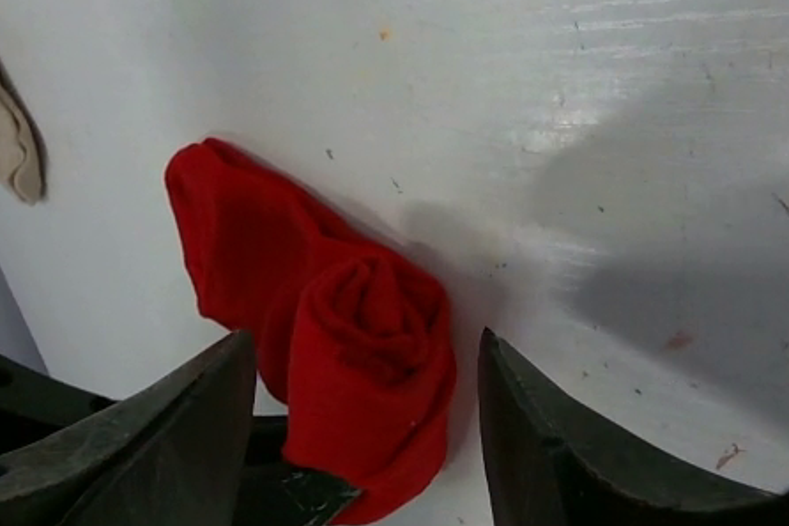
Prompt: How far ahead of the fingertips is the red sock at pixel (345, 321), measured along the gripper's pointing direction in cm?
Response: 1.9 centimeters

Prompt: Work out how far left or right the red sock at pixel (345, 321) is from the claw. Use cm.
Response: 0.6 centimeters to the left

